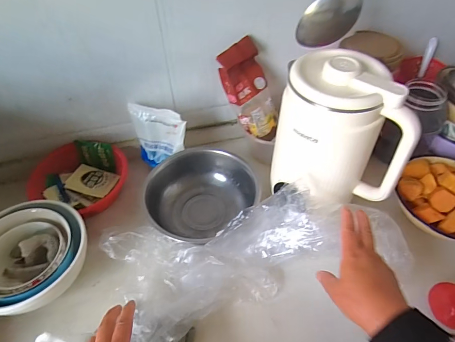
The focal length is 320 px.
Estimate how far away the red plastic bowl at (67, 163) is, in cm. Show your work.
Edge pixels: (28, 180), (126, 180)
Physical size ≈ 18.9 cm
Apparent size = 126 - 28 = 98 px
Depth = focal length · physical size / apparent size = 320 · 18.9 / 98 = 61.7 cm
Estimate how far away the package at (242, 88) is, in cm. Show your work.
Edge pixels: (240, 39), (270, 141)
Physical size ≈ 20.6 cm
Apparent size = √((270 - 240)² + (141 - 39)²) = 106 px
Depth = focal length · physical size / apparent size = 320 · 20.6 / 106 = 62.2 cm
